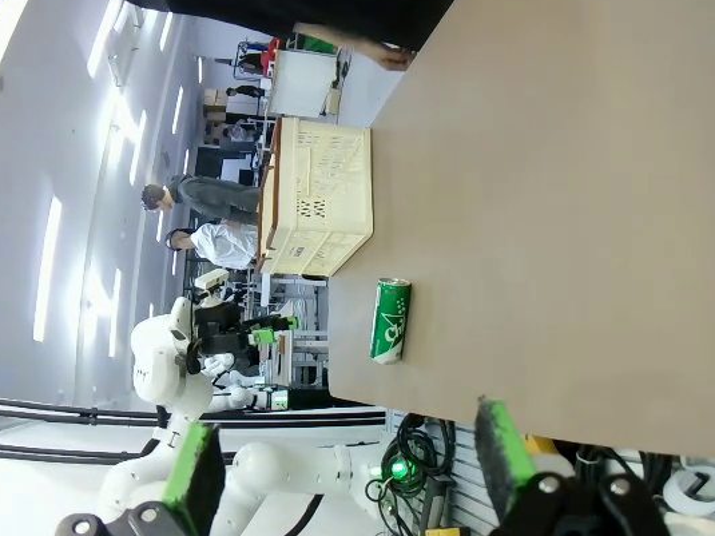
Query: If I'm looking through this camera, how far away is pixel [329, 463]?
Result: Roughly 100.5 centimetres.
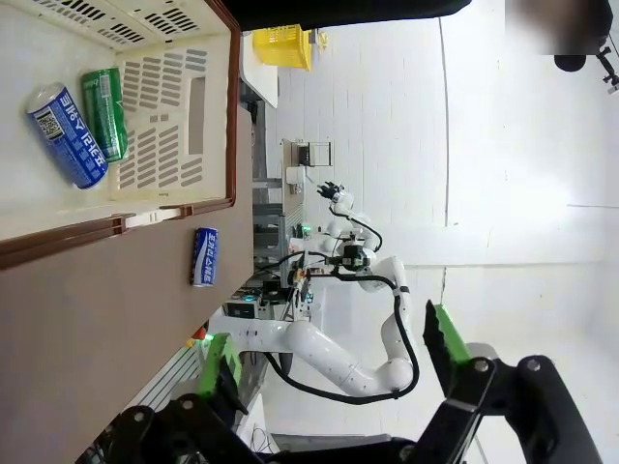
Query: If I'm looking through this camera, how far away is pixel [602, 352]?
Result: Roughly 382.6 centimetres.
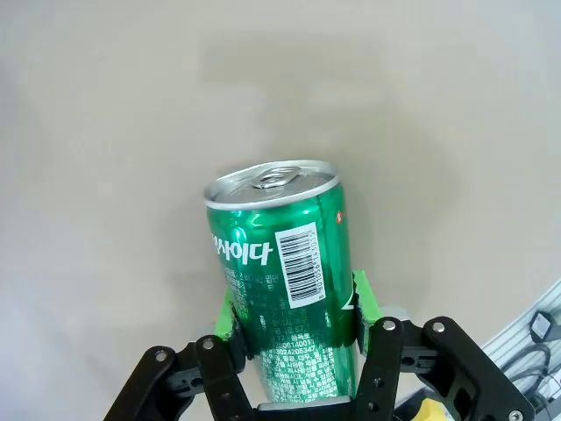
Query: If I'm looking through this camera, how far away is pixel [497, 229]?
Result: Roughly 16.0 centimetres.
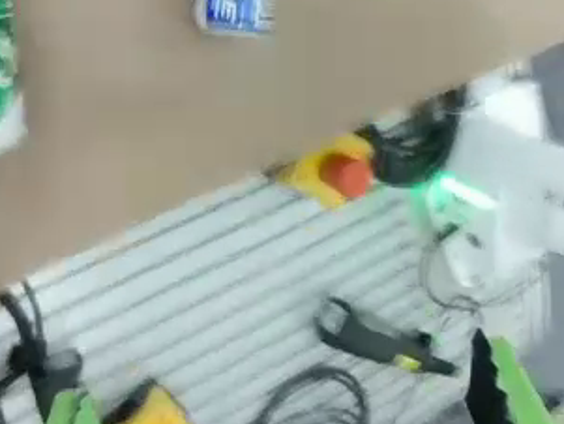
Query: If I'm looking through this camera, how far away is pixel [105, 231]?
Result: Roughly 48.6 centimetres.
